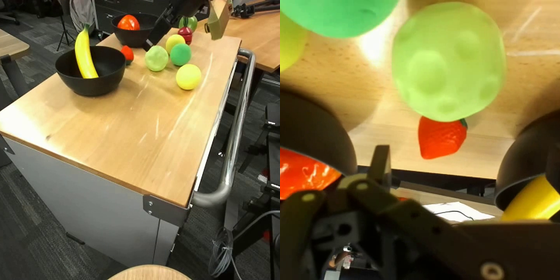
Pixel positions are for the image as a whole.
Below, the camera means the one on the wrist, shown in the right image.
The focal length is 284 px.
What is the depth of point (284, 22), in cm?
13.9
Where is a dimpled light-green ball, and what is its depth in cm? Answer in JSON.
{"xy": [448, 62], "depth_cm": 13.2}
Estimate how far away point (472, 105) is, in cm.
14.8
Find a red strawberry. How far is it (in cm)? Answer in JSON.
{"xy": [442, 137], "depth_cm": 23.3}
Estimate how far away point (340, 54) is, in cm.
20.7
